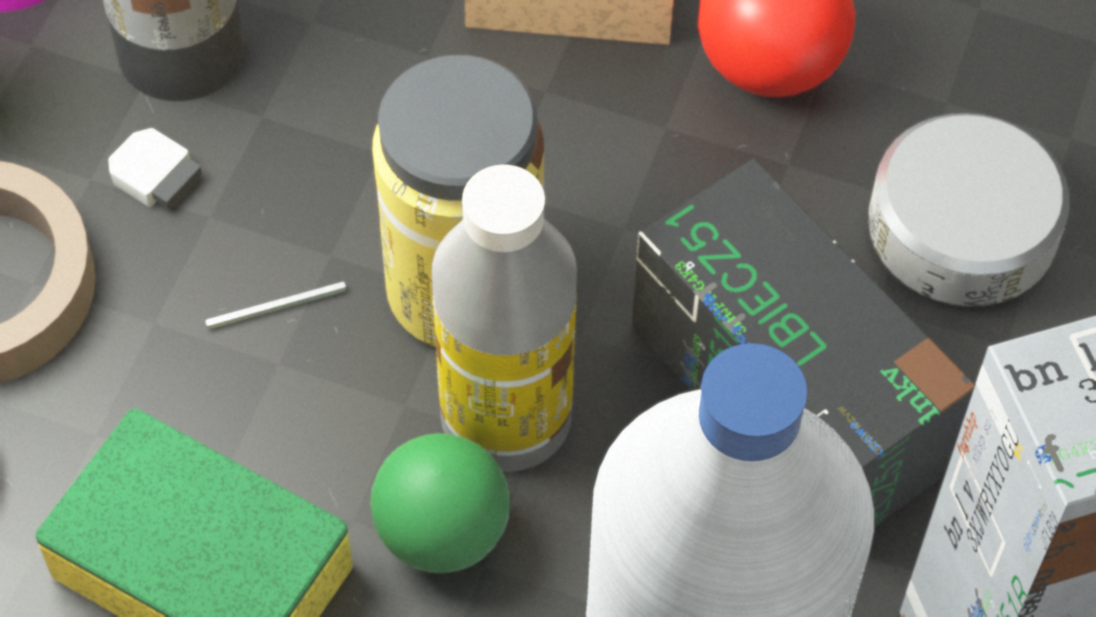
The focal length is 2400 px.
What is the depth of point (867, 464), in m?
0.935
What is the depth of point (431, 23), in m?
1.139
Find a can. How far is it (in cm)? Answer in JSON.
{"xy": [968, 209], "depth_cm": 104.5}
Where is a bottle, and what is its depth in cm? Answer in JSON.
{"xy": [506, 322], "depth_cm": 91.4}
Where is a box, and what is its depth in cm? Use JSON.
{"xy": [809, 312], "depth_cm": 96.9}
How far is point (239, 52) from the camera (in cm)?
111.8
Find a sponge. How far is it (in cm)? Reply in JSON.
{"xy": [189, 533], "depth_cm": 95.7}
